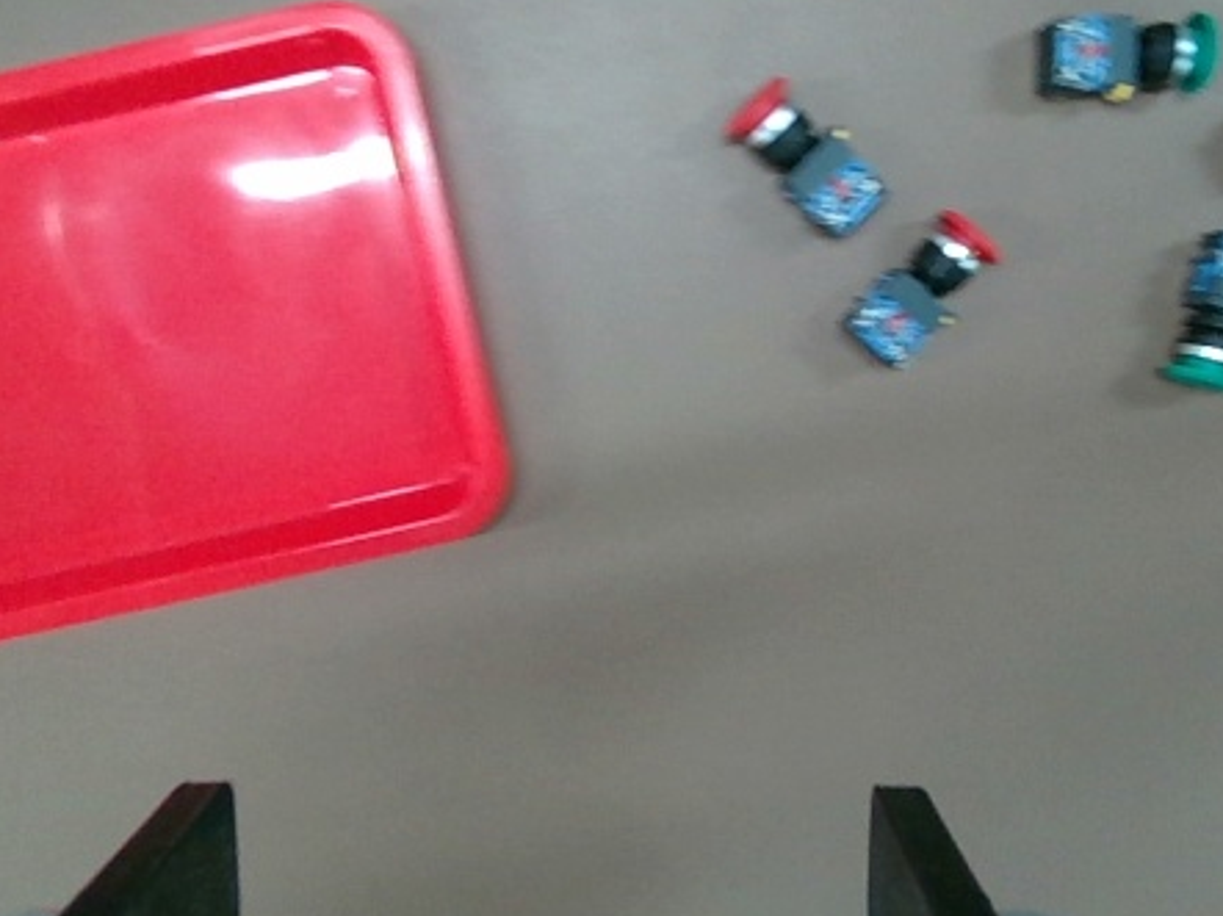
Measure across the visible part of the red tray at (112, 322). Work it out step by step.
Physical size ≈ 26.3 cm
Edges: (53, 61), (173, 599)
Apparent size = sqrt((173 - 53)^2 + (599 - 61)^2) = 551 px
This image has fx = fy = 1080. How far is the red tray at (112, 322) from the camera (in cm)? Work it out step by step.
Distance = focal length * physical size / apparent size = 1080 * 26.3 / 551 = 51.5 cm
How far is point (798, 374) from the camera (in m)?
0.56
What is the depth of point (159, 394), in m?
0.55
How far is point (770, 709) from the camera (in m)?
0.58
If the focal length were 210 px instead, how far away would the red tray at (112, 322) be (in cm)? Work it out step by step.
Distance = focal length * physical size / apparent size = 210 * 26.3 / 551 = 10.0 cm
